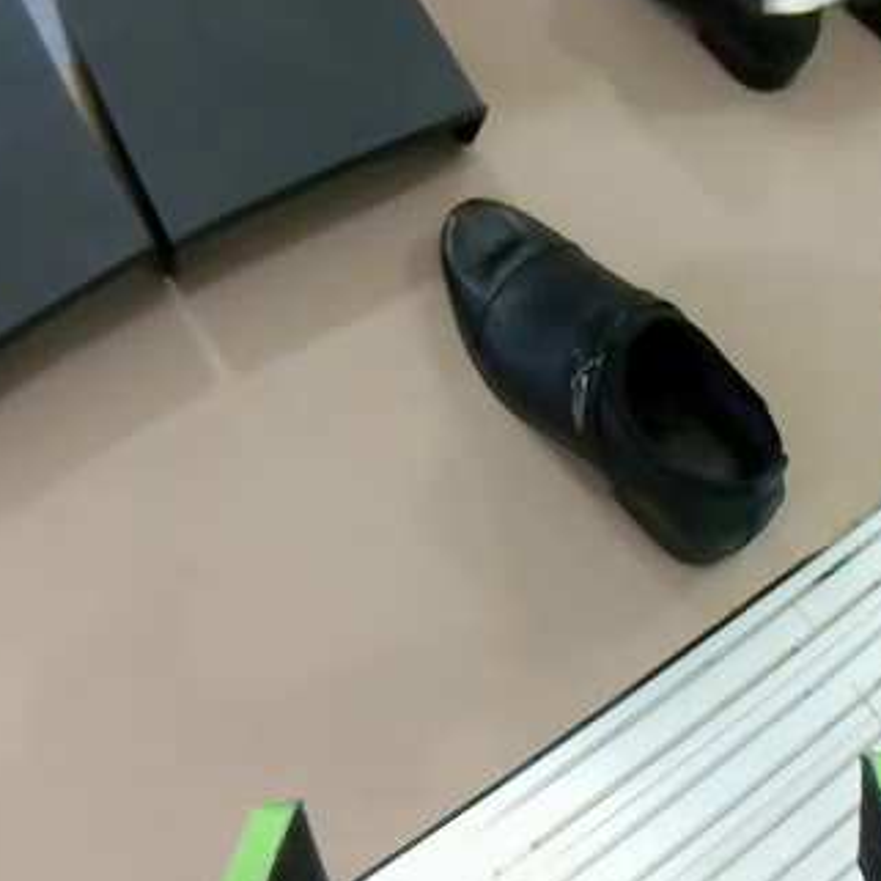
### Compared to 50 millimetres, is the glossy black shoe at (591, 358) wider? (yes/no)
Yes

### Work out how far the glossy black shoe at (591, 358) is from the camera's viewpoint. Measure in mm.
524 millimetres

